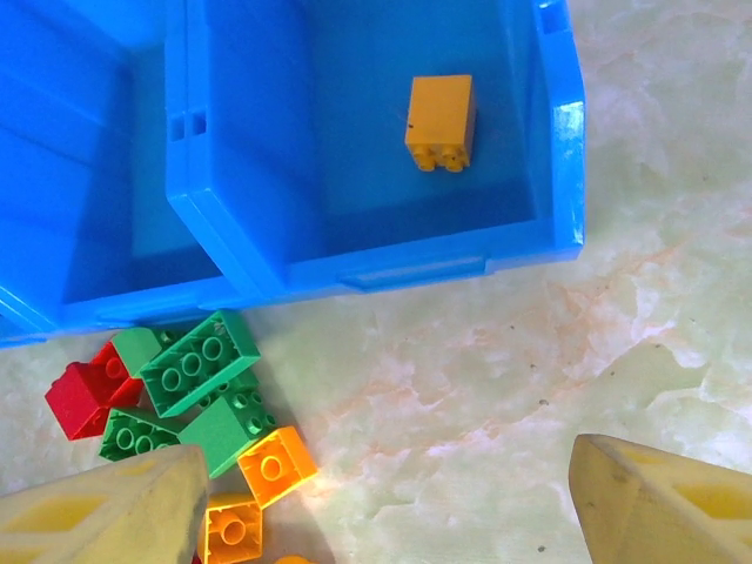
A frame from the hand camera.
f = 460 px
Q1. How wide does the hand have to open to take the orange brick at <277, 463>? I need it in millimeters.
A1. 37mm.

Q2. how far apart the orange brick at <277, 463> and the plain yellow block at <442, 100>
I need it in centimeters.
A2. 21.9cm.

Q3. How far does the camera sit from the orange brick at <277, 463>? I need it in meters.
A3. 0.256m.

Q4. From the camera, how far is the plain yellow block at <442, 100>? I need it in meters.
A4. 0.242m.

